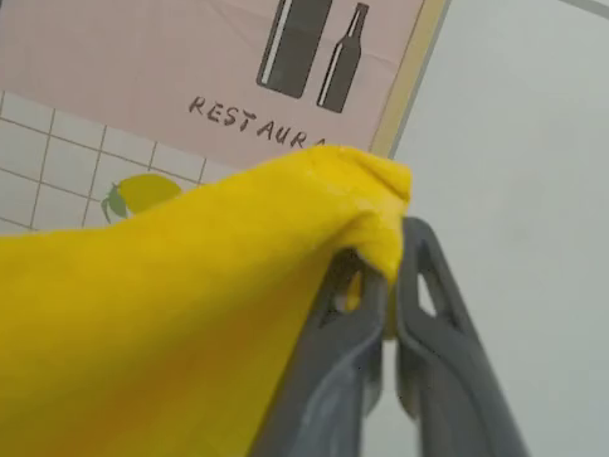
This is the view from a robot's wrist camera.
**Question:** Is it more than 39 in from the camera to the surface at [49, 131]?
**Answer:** No

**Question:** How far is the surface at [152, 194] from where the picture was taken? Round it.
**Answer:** Measured from the camera, the surface at [152, 194] is 25 in away.

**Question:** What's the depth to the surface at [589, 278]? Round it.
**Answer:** The surface at [589, 278] has a depth from the camera of 32 in.

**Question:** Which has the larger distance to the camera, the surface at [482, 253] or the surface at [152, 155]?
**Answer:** Measured from the camera, the farther of the surface at [482, 253] and the surface at [152, 155] is the surface at [482, 253].

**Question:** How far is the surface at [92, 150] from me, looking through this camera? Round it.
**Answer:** From the viewpoint of this photo, the surface at [92, 150] is 25 in away.

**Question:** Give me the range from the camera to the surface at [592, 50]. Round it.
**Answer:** The surface at [592, 50] is at a depth of 28 in.

